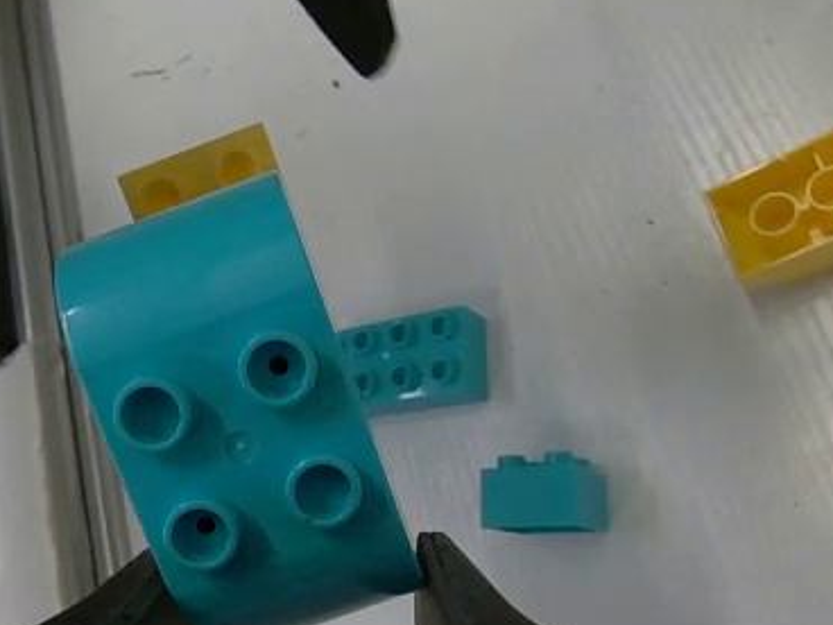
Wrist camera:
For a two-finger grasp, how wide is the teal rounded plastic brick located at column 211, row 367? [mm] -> Looks like 30 mm.
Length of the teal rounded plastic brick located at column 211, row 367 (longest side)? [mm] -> 57 mm end to end.
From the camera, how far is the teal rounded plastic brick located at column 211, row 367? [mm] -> Approximately 108 mm.
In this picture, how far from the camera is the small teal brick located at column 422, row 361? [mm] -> I'd estimate 318 mm.
